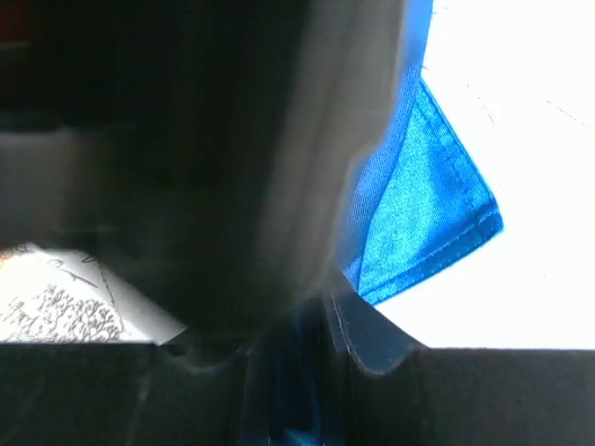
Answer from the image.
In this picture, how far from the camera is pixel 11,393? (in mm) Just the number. 32
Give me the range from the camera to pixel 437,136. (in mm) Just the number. 147
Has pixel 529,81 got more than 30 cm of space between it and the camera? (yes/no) no
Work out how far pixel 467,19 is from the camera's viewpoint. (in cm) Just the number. 13.6
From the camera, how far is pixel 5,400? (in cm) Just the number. 3.2
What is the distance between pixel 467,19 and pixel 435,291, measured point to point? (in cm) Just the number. 9.4
